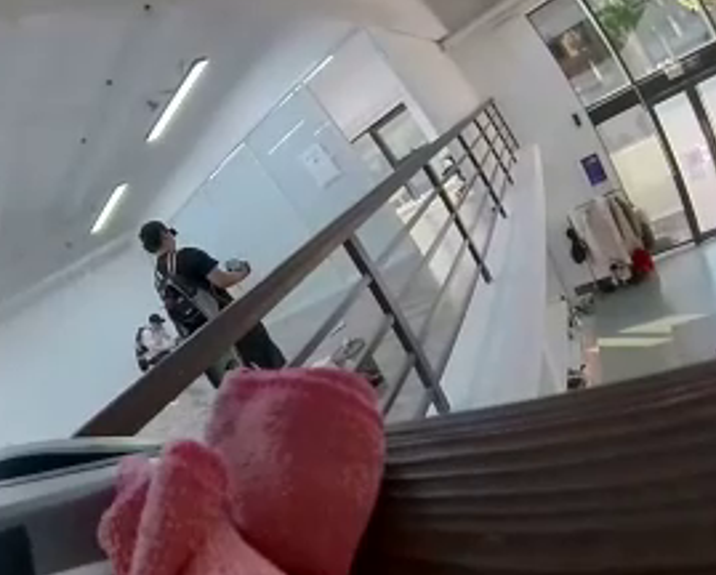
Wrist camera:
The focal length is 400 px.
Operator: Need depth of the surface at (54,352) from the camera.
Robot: 4.27 metres
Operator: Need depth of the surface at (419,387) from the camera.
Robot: 1.71 metres
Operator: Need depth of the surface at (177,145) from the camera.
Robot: 5.28 metres
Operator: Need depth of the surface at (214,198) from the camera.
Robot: 5.47 metres
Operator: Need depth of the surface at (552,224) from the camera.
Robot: 6.97 metres
